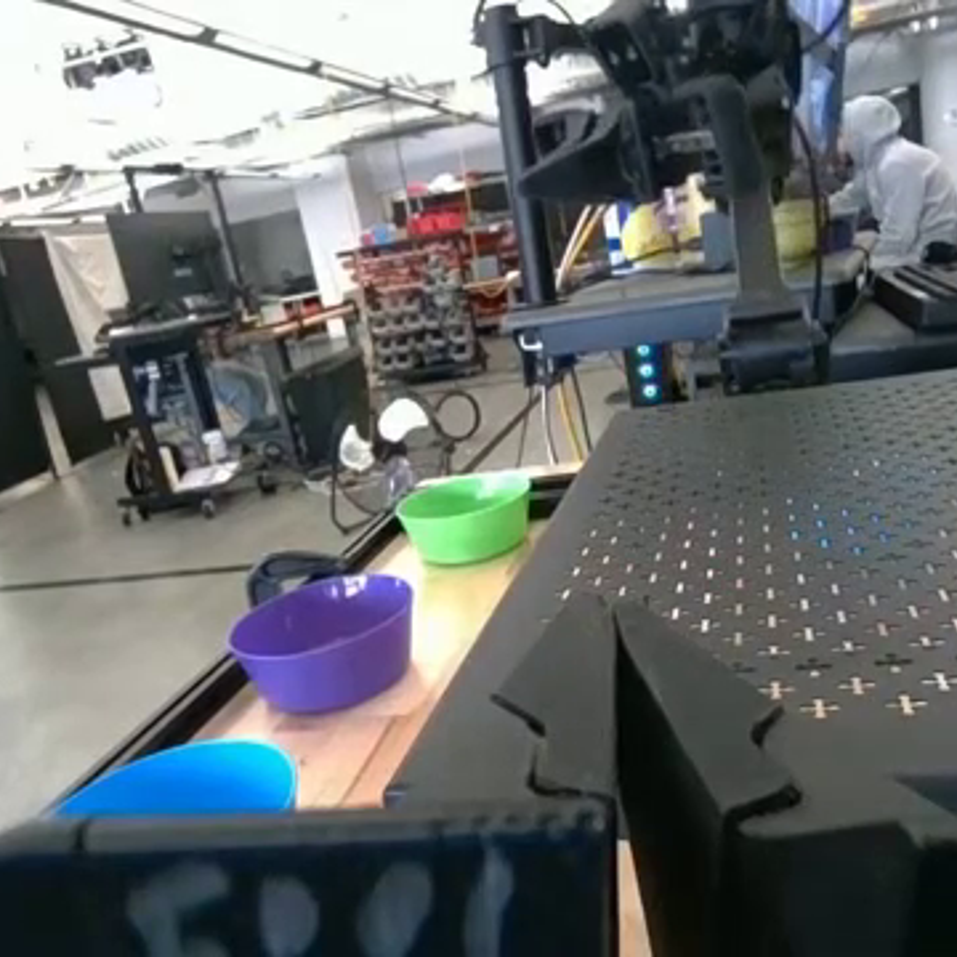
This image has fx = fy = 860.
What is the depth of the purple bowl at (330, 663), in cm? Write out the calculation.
Actual size ≈ 9.3 cm
Edge pixels: (242, 666), (410, 624)
Size in pixels = √((410 - 242)² + (666 - 624)²) = 173 px
Depth = focal length · actual size / size in pixels = 860 · 9.3 / 173 = 46.2 cm
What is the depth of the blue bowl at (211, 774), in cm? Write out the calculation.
Actual size ≈ 9.5 cm
Edge pixels: (90, 782), (297, 774)
Size in pixels = √((297 - 90)² + (782 - 774)²) = 207 px
Depth = focal length · actual size / size in pixels = 860 · 9.5 / 207 = 39.5 cm
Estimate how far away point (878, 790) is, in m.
0.061
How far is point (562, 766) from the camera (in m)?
0.065
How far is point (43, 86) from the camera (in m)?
4.175
